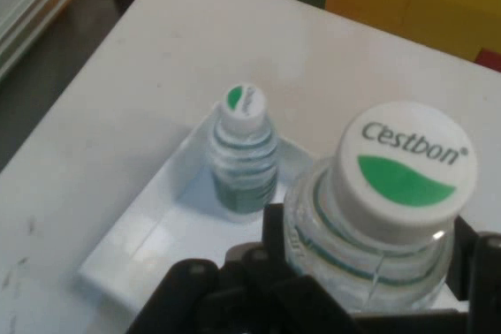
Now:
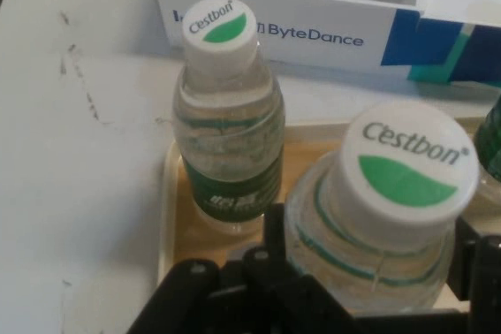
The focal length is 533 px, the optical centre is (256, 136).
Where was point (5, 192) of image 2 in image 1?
out of view
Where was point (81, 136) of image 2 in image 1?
out of view
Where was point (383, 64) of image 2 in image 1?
out of view
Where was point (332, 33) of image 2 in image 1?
out of view
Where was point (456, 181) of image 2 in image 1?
moved
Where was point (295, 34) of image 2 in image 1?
out of view
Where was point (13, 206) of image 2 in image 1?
out of view
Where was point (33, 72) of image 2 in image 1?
out of view
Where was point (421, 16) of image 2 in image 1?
out of view
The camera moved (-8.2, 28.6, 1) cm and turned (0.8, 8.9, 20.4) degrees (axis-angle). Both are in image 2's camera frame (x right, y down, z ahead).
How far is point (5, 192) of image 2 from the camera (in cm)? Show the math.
Same point in image 1: out of view, so can't triangulate
Depth by eye ≈ 39.4 cm
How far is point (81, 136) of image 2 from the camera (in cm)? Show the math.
Same point in image 1: out of view, so can't triangulate
Depth by eye ≈ 41.7 cm
